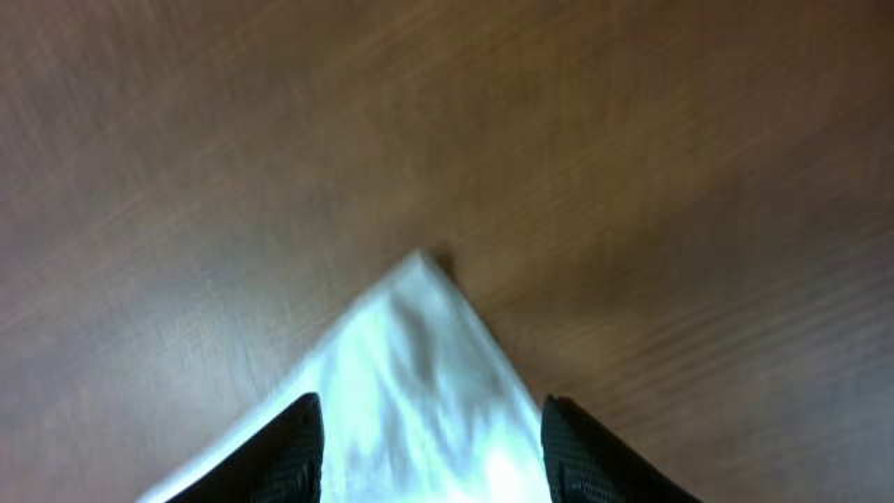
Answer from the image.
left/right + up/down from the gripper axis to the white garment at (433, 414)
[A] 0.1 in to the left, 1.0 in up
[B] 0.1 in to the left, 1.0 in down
[B] 0.1 in to the left, 1.0 in down
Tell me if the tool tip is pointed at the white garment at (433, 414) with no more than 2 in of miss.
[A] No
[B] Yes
[B] Yes
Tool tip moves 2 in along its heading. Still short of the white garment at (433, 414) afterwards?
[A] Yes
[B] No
[B] No
